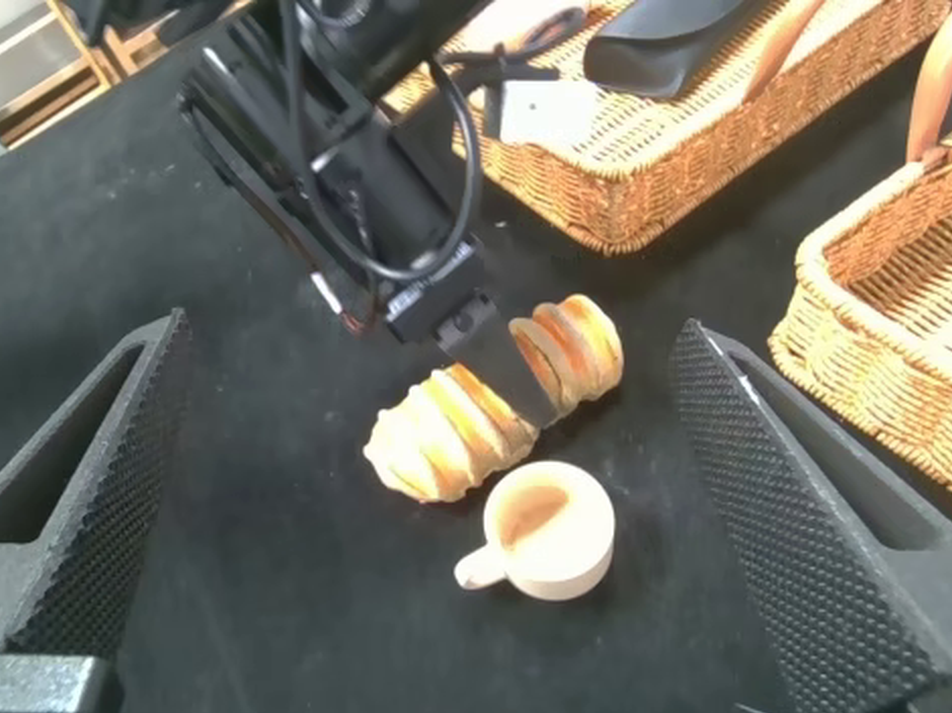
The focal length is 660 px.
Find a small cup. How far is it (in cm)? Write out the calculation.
Pixel: (551, 519)
Endpoints: (485, 521), (611, 539)
Size in pixels = √((611 - 485)² + (539 - 521)²) = 127 px
Physical size ≈ 5.5 cm
Depth = focal length × physical size / size in pixels = 660 × 5.5 / 127 = 28.6 cm
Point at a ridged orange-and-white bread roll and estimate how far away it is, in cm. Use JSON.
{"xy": [452, 436], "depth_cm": 33.2}
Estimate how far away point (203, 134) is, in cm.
28.0
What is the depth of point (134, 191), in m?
0.589
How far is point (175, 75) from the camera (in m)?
0.686
